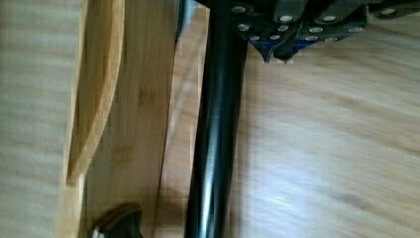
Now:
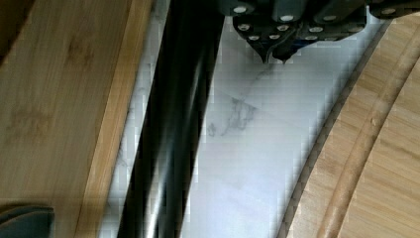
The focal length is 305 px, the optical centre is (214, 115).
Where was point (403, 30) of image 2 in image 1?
[200, 26]
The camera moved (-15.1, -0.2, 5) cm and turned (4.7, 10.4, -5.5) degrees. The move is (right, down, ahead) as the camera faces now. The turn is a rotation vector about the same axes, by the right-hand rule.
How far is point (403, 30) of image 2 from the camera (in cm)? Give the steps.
In image 1: (200, 26)
Lens distortion: small
With the camera's turn undone = (200, 26) rotated by (-4.7, -10.4, 5.5) degrees = (152, 47)
Disparity in x = 152 - 403 = -251 px
Pixels from centre = 152 - 214 = -62 px
Depth = (focal length × move right - pixels from centre × move ahead) / disparity = (305 × (-15.1) - (-62) × 5) / (-251) = (-4605.5 - (-310)) / (-251) = -4295.5 / (-251) = 17.1 cm
